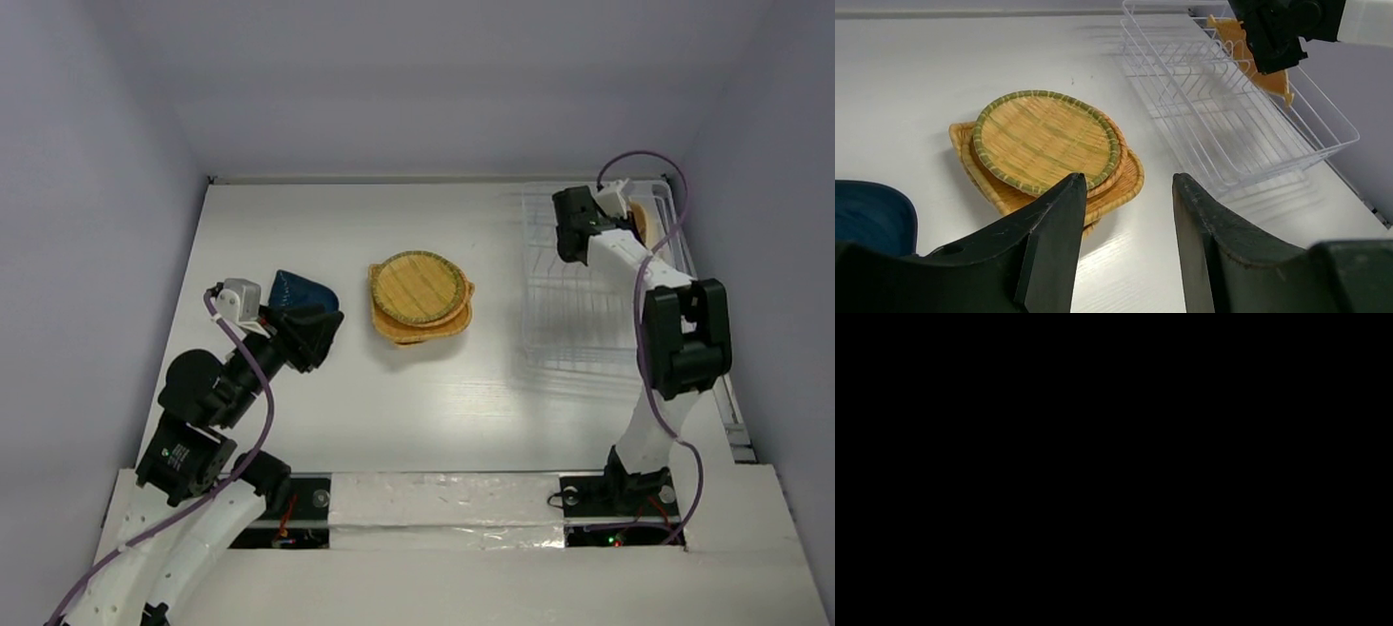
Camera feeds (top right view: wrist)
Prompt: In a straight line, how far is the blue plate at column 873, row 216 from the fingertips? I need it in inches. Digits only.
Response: 14.2

